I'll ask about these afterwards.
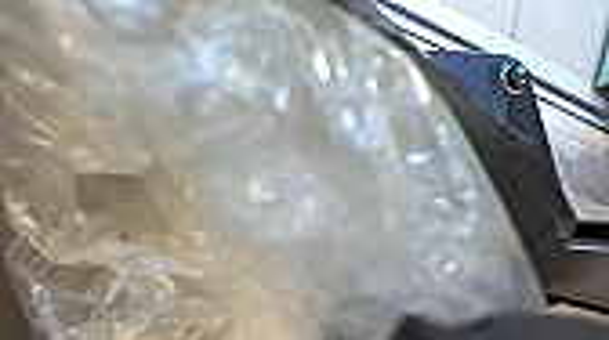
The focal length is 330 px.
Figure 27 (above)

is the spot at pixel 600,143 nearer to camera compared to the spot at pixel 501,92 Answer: Nope
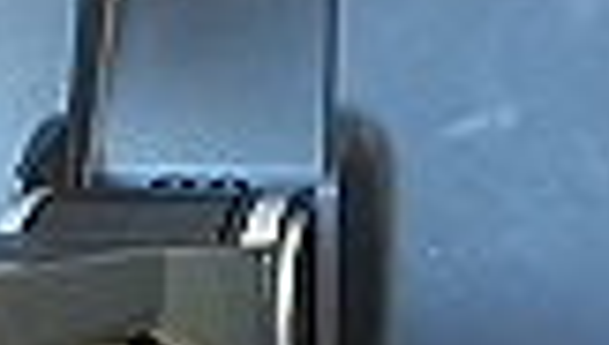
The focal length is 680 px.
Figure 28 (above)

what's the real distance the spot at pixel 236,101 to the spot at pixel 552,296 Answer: Looks like 24.0 centimetres.
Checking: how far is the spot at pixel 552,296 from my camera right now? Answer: Maybe 38.4 centimetres.
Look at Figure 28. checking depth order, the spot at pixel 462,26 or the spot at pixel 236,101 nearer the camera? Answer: It looks like the spot at pixel 462,26 is nearer.
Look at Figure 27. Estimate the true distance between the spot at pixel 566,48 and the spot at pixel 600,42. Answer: Roughly 14.5 centimetres in a straight line.
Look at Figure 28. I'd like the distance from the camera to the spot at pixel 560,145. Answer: That's 39.6 centimetres.
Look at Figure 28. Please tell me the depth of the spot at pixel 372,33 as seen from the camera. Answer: The camera is 43.0 centimetres from the spot at pixel 372,33.
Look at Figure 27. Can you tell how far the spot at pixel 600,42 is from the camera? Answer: The spot at pixel 600,42 sits about 109.4 centimetres away.
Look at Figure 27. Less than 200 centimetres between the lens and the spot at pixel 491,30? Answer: Yep
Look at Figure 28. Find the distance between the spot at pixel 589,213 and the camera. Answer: About 38.7 centimetres.
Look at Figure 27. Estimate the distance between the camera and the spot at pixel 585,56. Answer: 107.1 centimetres from the camera.
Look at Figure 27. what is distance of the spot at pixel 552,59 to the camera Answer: It's 104.3 centimetres away.
